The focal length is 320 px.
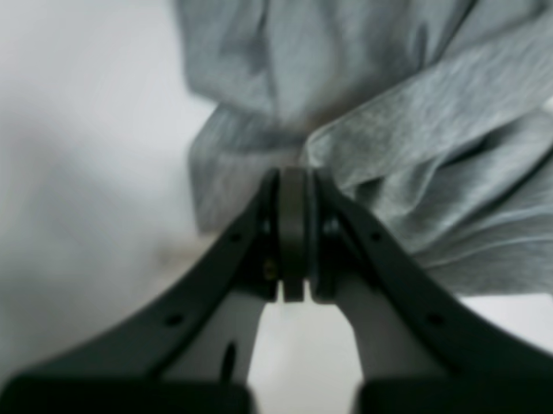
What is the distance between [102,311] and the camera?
0.596 ft

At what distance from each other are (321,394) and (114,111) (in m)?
0.207

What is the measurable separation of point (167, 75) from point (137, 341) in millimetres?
188

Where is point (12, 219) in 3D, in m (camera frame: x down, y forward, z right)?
(0.007, 0.191, -0.147)

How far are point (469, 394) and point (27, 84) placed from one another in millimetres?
259

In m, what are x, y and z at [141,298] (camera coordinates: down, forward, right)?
(0.051, 0.183, -0.074)

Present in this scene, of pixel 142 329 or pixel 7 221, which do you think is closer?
pixel 142 329

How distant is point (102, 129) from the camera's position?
0.200m

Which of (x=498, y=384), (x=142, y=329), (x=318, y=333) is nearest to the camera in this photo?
(x=498, y=384)

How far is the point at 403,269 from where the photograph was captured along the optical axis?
69 mm

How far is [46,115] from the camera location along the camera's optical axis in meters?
0.201

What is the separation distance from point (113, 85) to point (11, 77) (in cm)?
5.9

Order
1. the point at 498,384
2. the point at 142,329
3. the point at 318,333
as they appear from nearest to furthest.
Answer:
the point at 498,384, the point at 142,329, the point at 318,333

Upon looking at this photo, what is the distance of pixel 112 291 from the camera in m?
0.184

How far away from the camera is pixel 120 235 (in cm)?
18.9

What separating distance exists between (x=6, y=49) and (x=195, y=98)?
118 millimetres

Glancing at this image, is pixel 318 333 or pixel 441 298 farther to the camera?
pixel 318 333

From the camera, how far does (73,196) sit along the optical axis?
0.633ft

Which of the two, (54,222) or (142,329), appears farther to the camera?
(54,222)

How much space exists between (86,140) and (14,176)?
0.146 feet

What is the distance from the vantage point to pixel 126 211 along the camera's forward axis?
0.192m

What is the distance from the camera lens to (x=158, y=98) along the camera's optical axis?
0.203m

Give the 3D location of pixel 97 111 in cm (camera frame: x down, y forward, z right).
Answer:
(-5.8, 20.1, -10.7)
